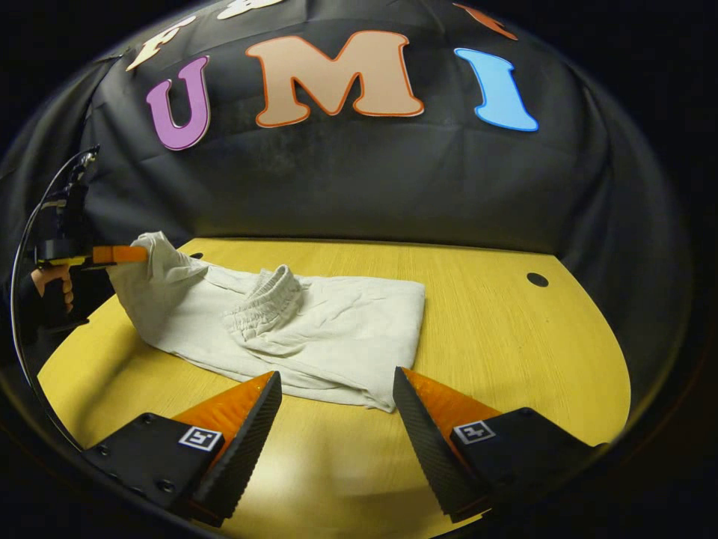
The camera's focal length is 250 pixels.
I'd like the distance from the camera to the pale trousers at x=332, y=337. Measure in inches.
The depth is 11.2 inches.
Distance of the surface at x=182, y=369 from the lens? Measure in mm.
Approximately 243 millimeters.
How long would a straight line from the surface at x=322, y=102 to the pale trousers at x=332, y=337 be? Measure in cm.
Somewhere around 49.8 centimeters.
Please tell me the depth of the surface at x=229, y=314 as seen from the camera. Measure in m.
0.297 meters from the camera.
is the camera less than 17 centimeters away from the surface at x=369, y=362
Nope.
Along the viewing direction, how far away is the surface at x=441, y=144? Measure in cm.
I'd say 42.9 centimeters.
